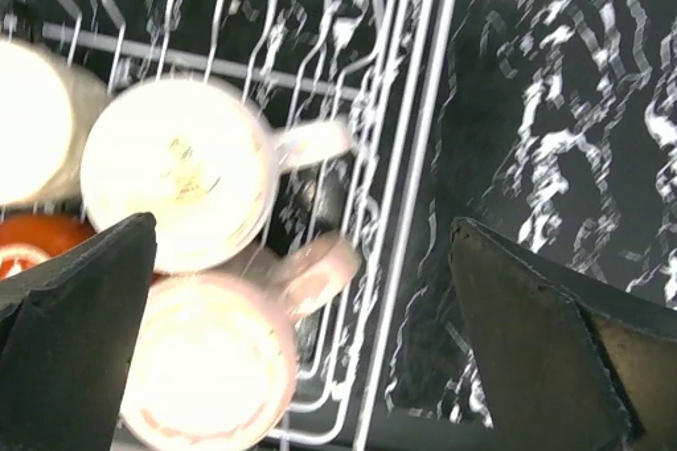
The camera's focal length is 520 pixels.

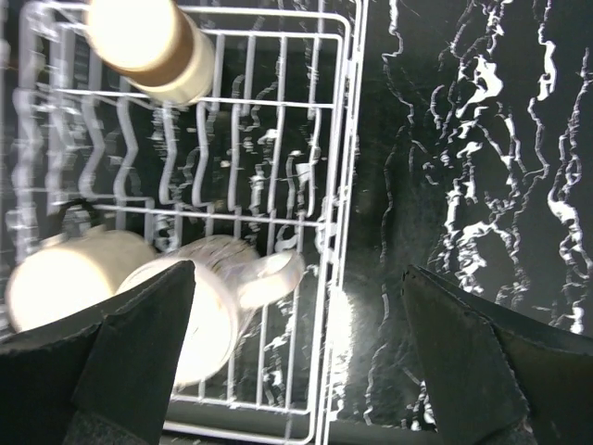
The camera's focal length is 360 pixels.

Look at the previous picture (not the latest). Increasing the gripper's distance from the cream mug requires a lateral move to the right.
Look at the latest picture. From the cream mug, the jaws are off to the right as seen in the photo.
